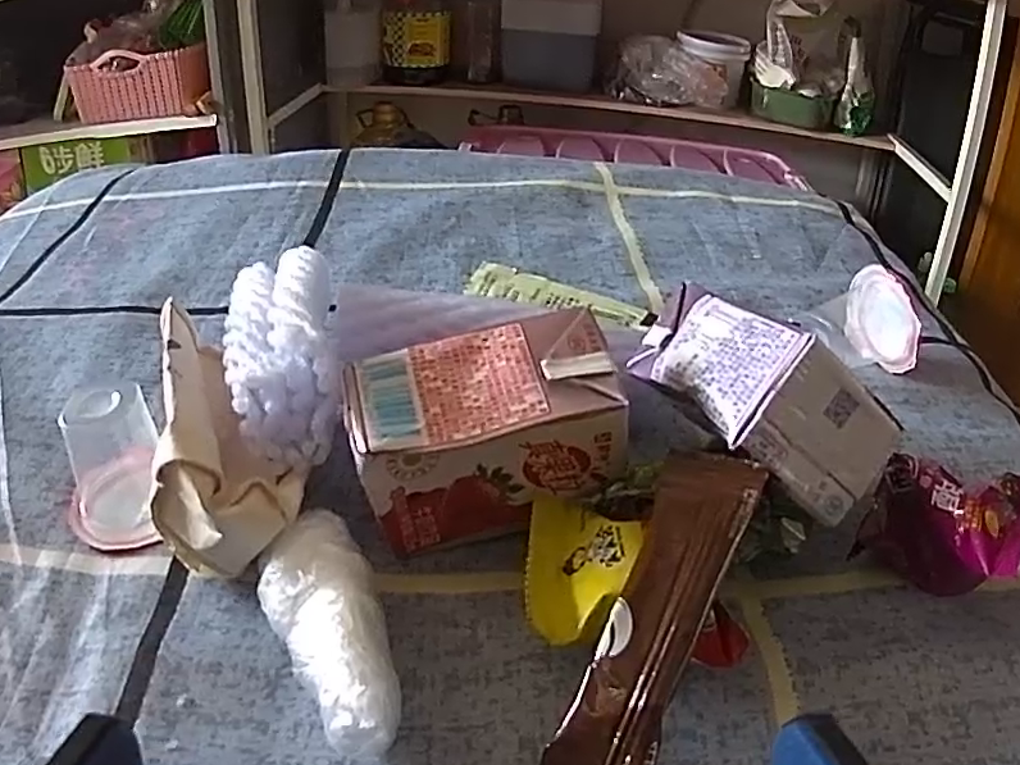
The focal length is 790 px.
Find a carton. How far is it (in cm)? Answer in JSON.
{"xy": [479, 422], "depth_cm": 19.6}
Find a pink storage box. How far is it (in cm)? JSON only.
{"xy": [117, 86], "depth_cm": 92.6}
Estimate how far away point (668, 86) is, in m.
1.082
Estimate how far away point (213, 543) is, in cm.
20.5
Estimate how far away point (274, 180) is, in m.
0.457
